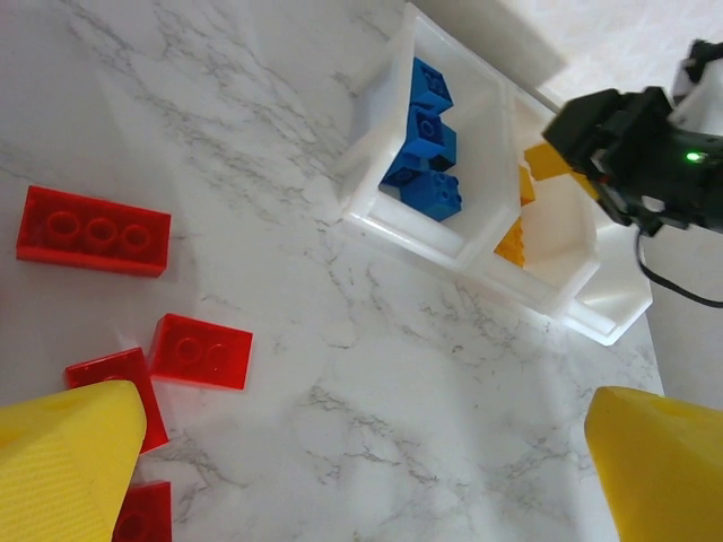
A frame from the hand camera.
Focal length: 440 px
| the red legos at pixel (201, 351)–the spot at (275, 31) distance | 0.272m |
| closest between the red legos at pixel (201, 351) and the spot at (323, 236) | The red legos at pixel (201, 351) |
| the spot at (538, 383) depth from viewpoint | 0.433m |
| viewer distance to the spot at (144, 335) | 0.235m |
| the spot at (246, 358) camera depth | 0.241m |
| camera depth of the spot at (122, 31) | 0.279m |
